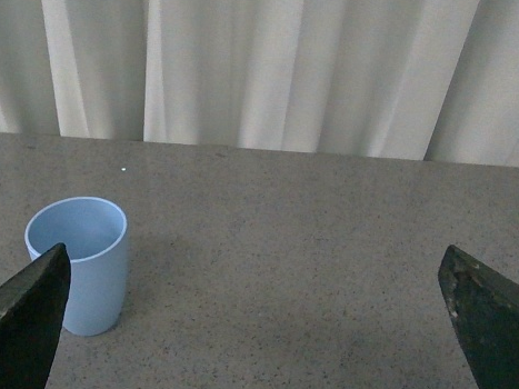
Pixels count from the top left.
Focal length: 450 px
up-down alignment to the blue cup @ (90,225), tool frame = 17.4 centimeters down
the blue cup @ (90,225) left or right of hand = left
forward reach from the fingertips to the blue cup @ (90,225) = 24.1 centimeters
